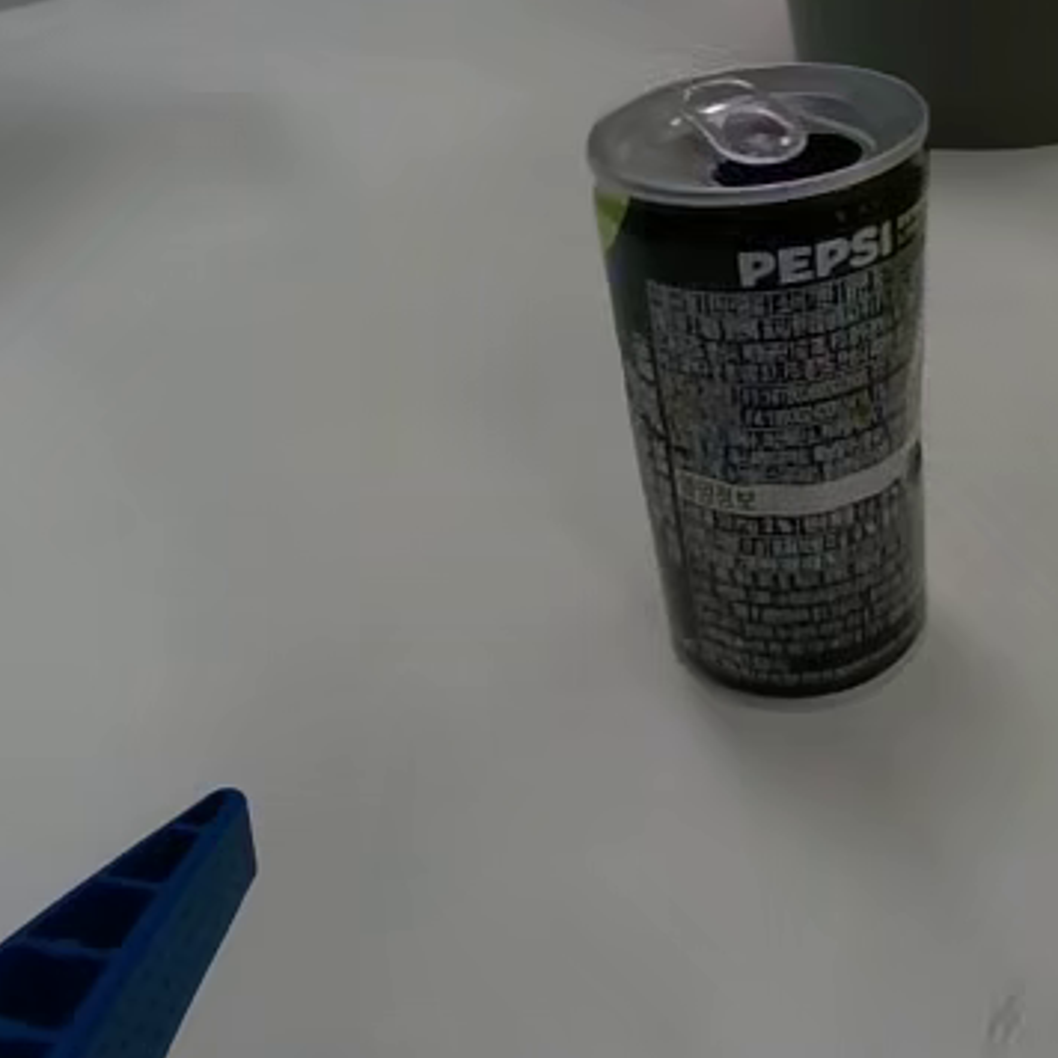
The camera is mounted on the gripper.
How wide is the can, for grasping purposes (metres)? Reply in plain English.
=> The span of the can from edge to edge is 0.049 metres.
Need the can's length. In metres, please. Reply in plain English.
=> At full length, the can measures close to 0.111 metres.
